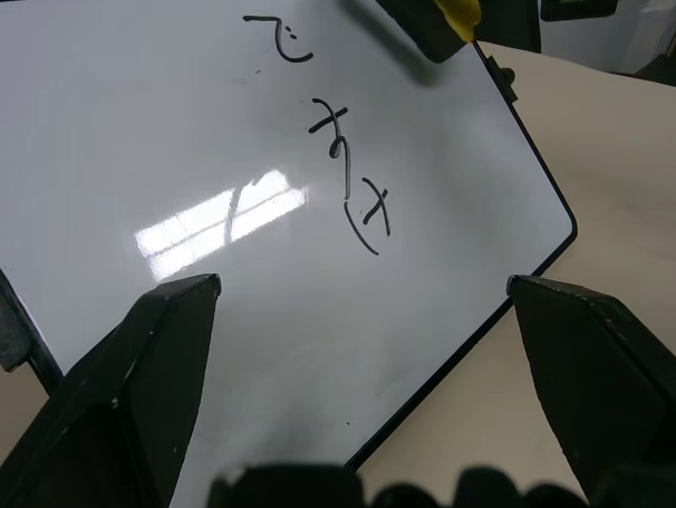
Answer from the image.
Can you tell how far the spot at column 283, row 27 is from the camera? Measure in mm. It's about 189 mm away.
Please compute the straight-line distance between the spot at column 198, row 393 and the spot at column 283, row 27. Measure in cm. approx 16.0 cm
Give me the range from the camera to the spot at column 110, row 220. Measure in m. About 0.132 m.
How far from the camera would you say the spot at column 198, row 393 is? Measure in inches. Roughly 3.6 in.
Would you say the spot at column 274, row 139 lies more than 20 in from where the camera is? Nope.
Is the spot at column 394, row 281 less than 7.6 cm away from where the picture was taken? Nope.
